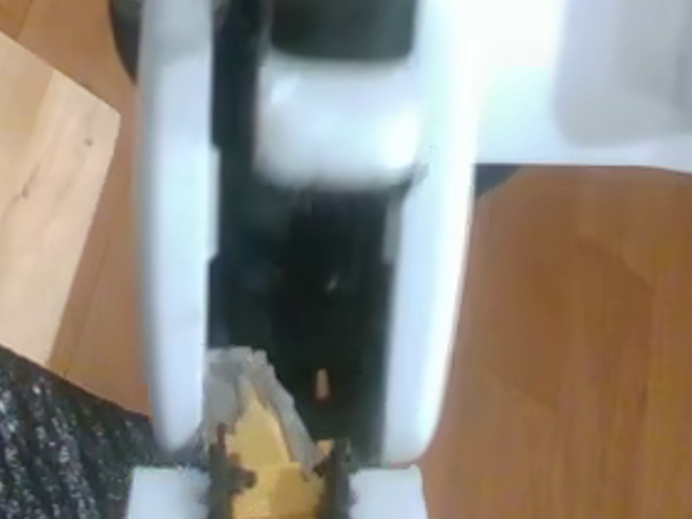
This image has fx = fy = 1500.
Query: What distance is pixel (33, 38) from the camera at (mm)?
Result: 1646 millimetres
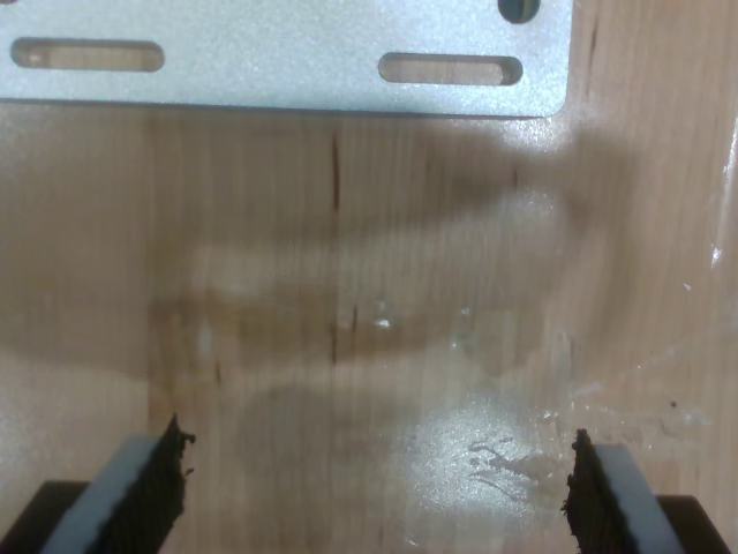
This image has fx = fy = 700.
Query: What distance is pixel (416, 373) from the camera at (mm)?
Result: 169 millimetres
